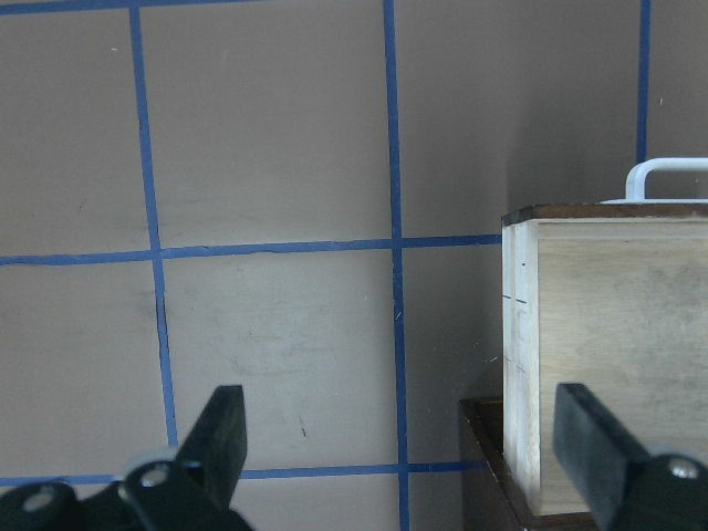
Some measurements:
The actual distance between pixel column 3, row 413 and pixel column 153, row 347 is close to 7 in.
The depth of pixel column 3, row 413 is 21 in.
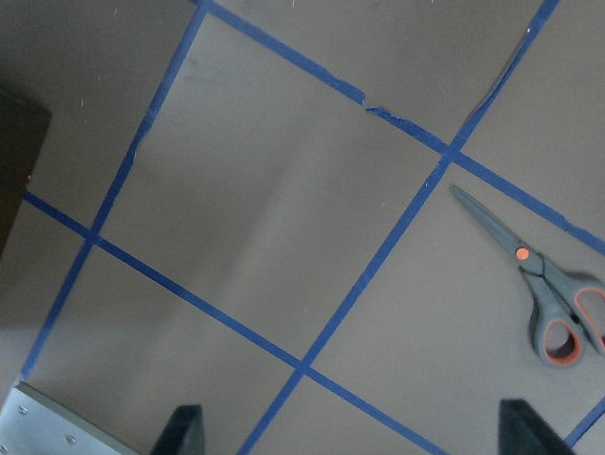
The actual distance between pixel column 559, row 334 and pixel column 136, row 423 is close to 17 in.
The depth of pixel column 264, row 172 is 17 in.
